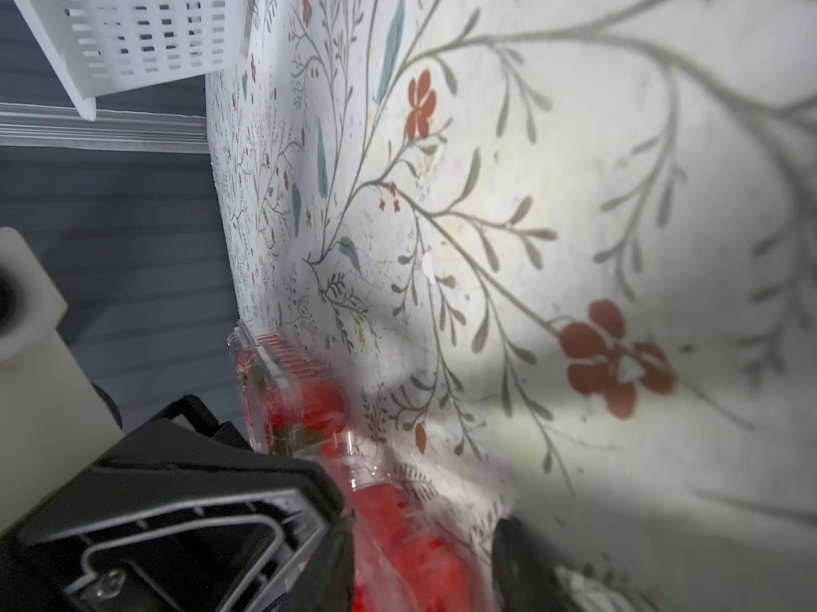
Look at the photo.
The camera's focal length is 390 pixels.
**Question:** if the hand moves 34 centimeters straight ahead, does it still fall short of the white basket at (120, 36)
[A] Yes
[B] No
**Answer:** [B]

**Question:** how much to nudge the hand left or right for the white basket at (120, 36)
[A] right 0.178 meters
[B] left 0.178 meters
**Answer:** [B]

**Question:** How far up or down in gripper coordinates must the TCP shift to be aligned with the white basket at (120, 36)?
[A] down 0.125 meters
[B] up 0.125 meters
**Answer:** [B]

